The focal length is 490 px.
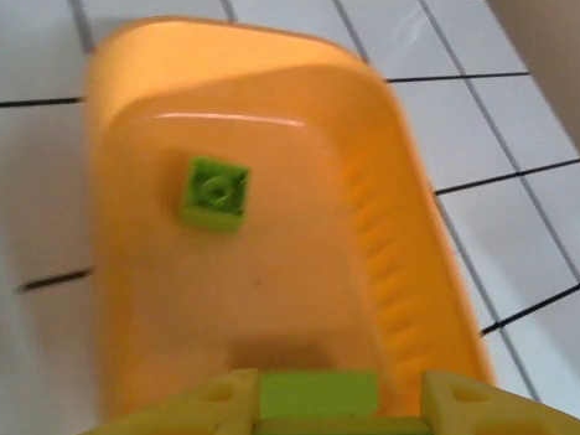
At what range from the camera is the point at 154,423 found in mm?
72

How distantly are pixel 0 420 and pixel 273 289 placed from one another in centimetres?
13.1

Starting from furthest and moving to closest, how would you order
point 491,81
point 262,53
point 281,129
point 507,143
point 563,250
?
1. point 491,81
2. point 507,143
3. point 563,250
4. point 281,129
5. point 262,53

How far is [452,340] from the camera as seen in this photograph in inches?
9.12

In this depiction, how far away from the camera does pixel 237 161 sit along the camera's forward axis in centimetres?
29.1

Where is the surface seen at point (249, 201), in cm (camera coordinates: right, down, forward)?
(-2.3, -0.9, 28.3)

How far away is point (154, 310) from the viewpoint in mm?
238

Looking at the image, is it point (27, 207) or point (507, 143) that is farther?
point (507, 143)

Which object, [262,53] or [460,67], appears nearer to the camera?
[262,53]

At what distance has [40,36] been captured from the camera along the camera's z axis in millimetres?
287

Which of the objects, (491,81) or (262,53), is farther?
(491,81)

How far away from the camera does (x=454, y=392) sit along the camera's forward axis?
79 mm

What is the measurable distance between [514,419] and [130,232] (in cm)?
21.5

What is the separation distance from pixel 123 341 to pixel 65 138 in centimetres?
11.4

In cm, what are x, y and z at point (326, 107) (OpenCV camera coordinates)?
(2.3, -6.8, 30.2)

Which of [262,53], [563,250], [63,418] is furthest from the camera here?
[563,250]

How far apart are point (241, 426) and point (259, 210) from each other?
216mm

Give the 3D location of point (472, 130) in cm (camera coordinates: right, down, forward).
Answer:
(15.1, -7.2, 39.4)

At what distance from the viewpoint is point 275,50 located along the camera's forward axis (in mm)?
269

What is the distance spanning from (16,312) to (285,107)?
18.1cm

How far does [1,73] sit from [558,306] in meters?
0.382

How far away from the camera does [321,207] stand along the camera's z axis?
30.0cm

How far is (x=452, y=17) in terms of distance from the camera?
1.503 feet
